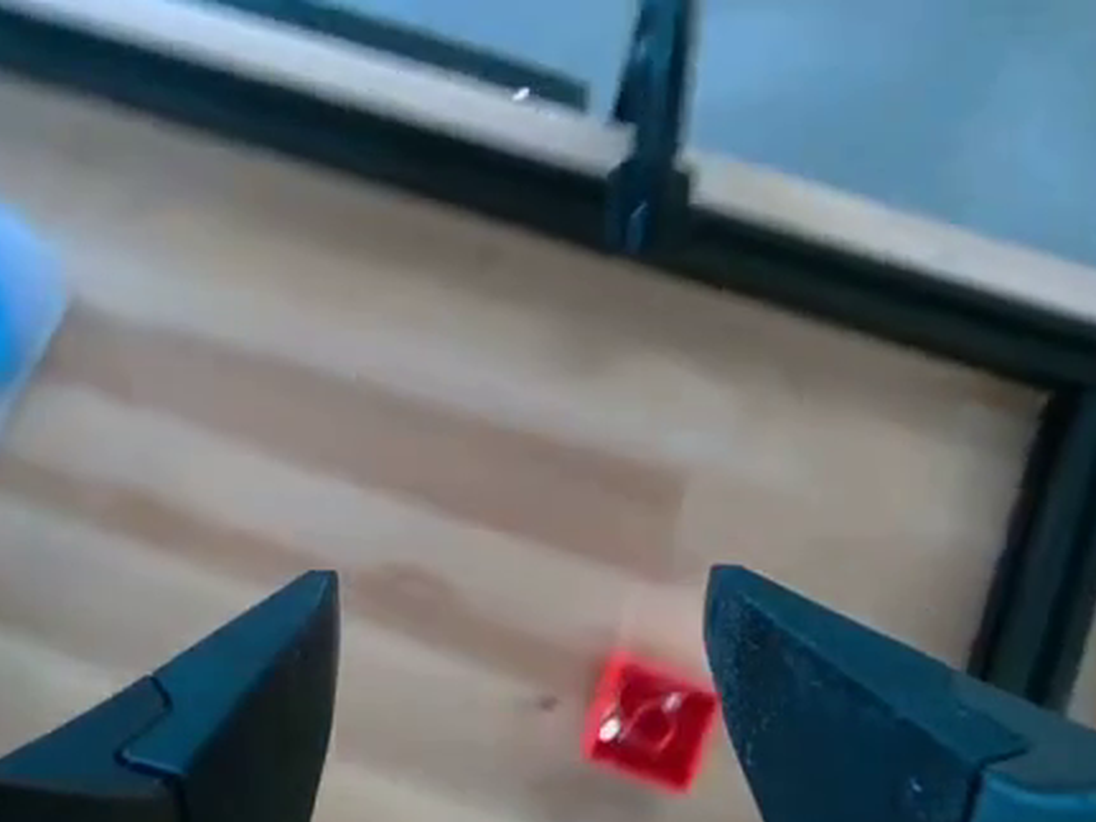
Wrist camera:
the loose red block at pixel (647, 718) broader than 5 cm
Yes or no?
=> no
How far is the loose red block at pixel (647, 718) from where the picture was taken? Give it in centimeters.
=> 25.2 cm
